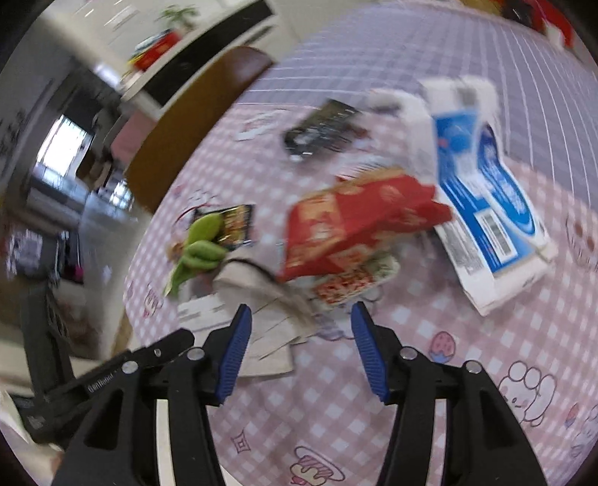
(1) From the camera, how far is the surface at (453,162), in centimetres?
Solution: approximately 16.3 centimetres
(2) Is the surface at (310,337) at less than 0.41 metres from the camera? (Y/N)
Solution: Y
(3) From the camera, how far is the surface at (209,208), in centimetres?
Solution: approximately 31.1 centimetres
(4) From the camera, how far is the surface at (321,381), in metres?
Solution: approximately 0.178 metres
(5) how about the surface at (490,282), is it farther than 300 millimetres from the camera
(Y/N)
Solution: N
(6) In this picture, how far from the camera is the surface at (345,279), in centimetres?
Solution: approximately 19.7 centimetres
